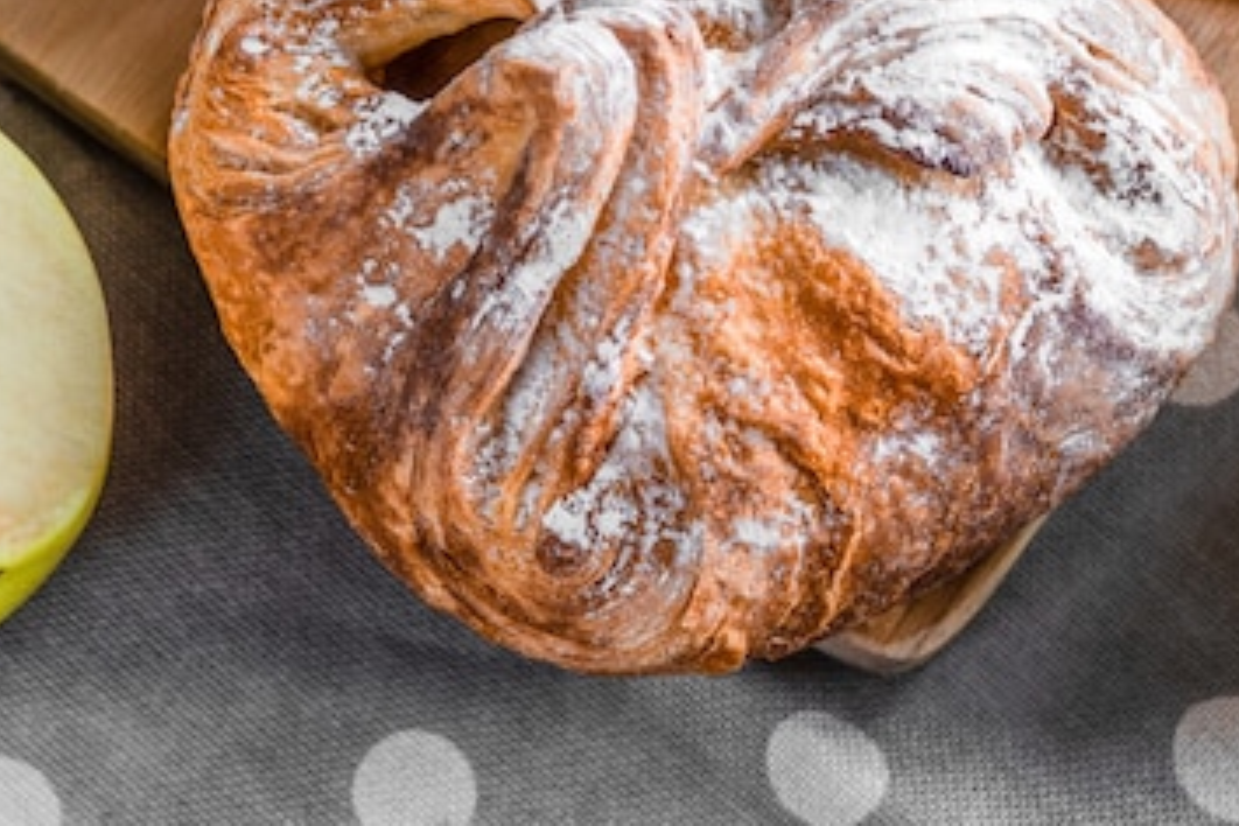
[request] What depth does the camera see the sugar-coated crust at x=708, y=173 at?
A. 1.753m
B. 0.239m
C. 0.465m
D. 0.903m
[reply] C.
